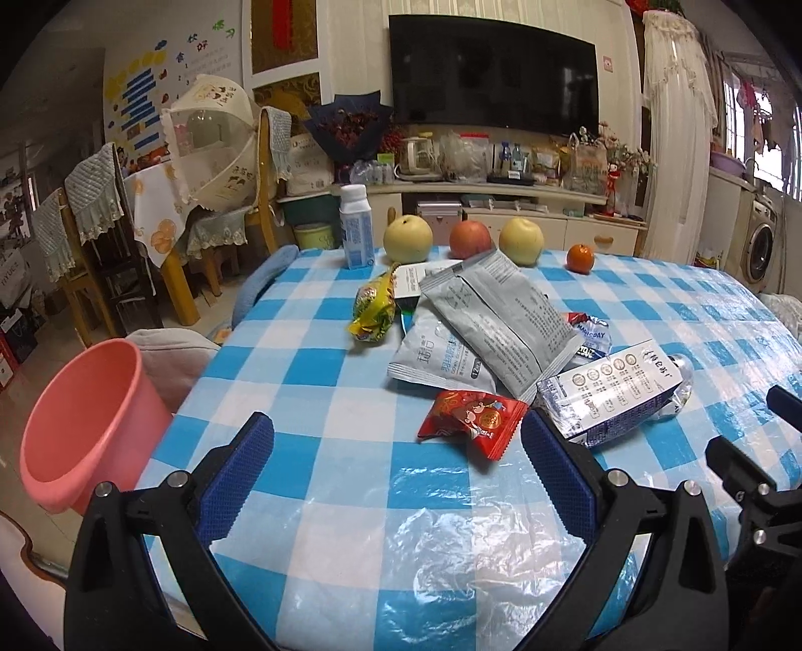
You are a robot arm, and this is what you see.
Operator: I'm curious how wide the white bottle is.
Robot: 4.9 centimetres.
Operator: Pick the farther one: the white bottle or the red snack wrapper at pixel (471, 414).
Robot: The white bottle.
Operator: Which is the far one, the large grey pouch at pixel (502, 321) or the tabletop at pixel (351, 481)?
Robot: The large grey pouch.
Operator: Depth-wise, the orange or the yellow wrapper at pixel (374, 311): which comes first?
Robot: The yellow wrapper.
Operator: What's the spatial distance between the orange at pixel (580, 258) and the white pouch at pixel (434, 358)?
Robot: 37.0 centimetres.
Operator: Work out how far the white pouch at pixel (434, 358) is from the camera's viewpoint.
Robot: 26.2 centimetres.
